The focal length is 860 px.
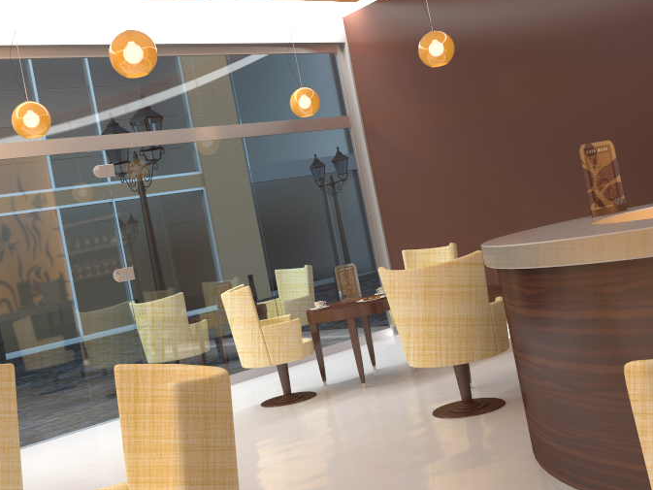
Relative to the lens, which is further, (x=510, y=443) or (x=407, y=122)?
(x=407, y=122)

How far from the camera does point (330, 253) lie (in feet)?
31.9

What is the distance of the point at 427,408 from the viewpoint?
5927 millimetres

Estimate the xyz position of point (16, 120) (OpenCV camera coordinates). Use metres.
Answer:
(-2.40, -0.96, 6.60)

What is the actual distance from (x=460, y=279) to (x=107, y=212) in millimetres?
4034

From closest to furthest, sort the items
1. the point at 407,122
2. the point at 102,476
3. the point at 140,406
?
the point at 140,406, the point at 102,476, the point at 407,122

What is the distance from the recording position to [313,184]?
9678 mm

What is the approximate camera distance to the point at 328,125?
9905 millimetres

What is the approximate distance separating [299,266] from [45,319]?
2.90m

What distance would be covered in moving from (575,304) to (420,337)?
2206mm

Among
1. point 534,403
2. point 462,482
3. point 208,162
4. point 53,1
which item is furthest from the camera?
point 208,162

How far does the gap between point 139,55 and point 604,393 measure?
11.2 feet

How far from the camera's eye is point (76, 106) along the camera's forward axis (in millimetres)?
7983

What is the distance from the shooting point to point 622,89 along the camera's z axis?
7.33 meters

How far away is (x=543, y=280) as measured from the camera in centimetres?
343

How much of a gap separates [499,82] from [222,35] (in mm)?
2912

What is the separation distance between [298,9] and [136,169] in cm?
282

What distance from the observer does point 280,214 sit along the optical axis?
934 centimetres

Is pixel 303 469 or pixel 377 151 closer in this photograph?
pixel 303 469

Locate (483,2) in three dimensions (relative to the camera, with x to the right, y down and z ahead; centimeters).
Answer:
(155, -240, 850)

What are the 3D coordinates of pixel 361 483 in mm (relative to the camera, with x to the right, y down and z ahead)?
(178, 1224, 4448)

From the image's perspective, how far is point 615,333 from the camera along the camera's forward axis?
3.13 m
